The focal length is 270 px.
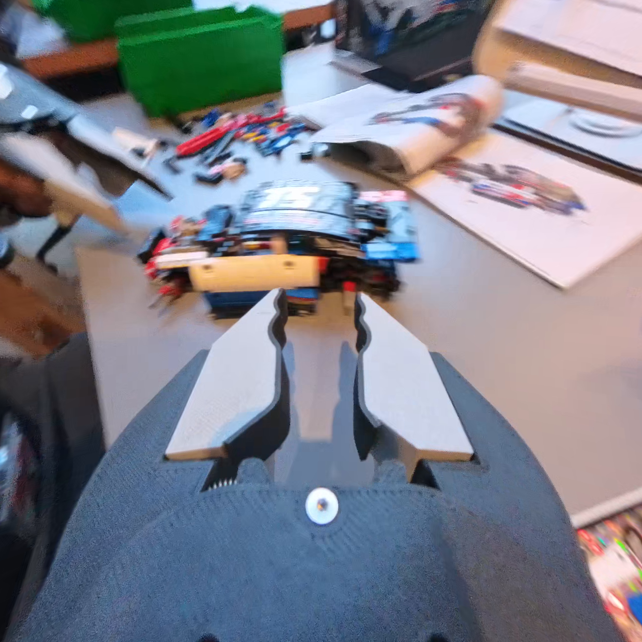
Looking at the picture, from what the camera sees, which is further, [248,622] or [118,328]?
[118,328]

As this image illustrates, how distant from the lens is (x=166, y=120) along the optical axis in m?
0.494

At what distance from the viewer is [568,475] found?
15.7 cm

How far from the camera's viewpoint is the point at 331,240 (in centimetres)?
19.9

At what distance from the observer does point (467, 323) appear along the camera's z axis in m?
0.220

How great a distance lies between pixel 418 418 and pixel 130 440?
0.072m

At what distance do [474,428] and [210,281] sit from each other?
0.199 metres

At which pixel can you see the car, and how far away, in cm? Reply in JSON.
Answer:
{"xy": [285, 239], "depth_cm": 20.2}

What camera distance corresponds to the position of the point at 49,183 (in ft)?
0.738

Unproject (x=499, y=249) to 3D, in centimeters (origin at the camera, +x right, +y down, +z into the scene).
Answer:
(17.5, -7.0, 26.4)

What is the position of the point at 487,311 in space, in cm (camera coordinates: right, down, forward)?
(13.9, -0.8, 22.6)

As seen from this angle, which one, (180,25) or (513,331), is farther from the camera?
(180,25)

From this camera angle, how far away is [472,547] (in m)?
0.045

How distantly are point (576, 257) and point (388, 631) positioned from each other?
1.077 feet

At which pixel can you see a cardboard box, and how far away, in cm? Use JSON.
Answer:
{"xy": [569, 45], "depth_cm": 30.4}

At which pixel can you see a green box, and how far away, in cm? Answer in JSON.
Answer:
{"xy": [201, 59], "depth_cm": 46.3}

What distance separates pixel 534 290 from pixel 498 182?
0.166 meters

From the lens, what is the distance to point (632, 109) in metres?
0.281

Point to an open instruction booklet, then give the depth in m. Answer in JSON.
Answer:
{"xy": [410, 125], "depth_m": 0.322}

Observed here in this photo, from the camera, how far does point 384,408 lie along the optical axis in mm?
73

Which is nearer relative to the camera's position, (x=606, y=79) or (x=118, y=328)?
(x=118, y=328)
